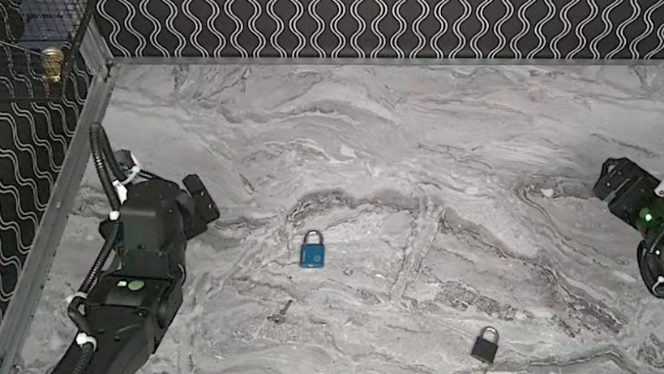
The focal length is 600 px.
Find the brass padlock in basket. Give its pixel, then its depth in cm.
(52, 56), 82.5 cm
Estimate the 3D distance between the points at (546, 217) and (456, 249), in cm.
16.8
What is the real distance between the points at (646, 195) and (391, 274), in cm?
38.6
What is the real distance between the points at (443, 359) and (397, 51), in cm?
62.4
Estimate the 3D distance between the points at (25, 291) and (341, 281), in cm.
51.3
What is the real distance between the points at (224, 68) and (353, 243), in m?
0.47
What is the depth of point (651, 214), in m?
0.74
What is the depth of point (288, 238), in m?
0.98
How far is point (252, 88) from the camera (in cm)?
118.7
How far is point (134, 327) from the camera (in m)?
0.57
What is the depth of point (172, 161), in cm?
109.0
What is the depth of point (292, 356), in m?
0.86
